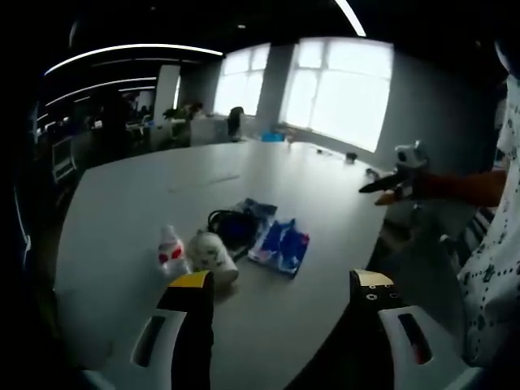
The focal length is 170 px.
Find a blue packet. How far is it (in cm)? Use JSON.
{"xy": [280, 249], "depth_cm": 32.4}
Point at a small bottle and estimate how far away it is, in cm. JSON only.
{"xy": [174, 264], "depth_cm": 21.7}
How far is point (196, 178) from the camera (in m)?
0.615
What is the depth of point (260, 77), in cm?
287.1
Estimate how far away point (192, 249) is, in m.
0.255
